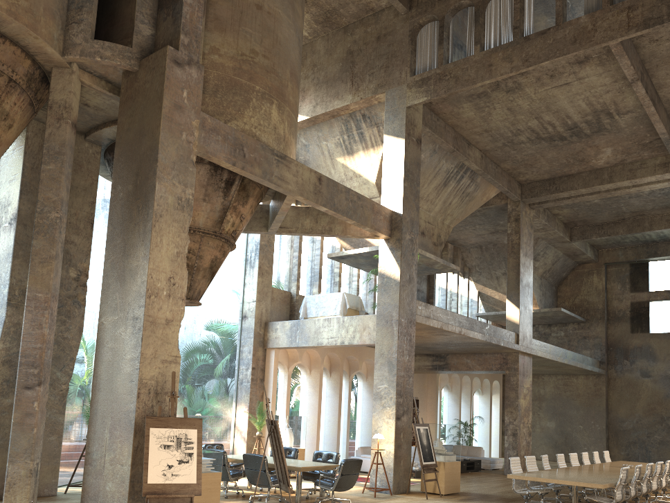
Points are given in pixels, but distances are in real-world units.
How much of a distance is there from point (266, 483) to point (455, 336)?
24.9ft

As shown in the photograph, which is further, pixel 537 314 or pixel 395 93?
pixel 537 314

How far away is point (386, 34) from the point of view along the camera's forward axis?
51.3 feet

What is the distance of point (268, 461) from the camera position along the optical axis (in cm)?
1106

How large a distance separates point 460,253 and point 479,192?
7.03 meters

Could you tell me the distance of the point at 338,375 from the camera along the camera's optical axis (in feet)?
60.4

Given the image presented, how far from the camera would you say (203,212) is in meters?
11.3

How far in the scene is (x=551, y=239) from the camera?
2424cm

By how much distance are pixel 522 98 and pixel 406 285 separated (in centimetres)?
543

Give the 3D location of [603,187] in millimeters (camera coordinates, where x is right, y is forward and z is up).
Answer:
(8106, 18904, 1899)

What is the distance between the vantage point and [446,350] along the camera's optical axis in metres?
19.5

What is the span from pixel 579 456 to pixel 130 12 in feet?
78.5

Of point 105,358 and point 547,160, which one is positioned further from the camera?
point 547,160

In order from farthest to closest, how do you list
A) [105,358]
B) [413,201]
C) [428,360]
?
[428,360], [413,201], [105,358]

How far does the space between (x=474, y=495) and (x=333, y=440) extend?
584cm

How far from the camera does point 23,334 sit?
803 cm

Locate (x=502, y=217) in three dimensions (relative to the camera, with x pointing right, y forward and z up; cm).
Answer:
(592, 2197, 118)

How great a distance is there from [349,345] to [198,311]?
4573cm

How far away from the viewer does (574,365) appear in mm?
22668

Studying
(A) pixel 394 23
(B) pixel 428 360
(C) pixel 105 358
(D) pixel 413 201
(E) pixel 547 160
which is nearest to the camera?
(C) pixel 105 358

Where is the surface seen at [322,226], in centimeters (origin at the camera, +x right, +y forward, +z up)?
(-28, 1412, 56)

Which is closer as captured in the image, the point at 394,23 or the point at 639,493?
the point at 639,493

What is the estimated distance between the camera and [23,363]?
7929 mm
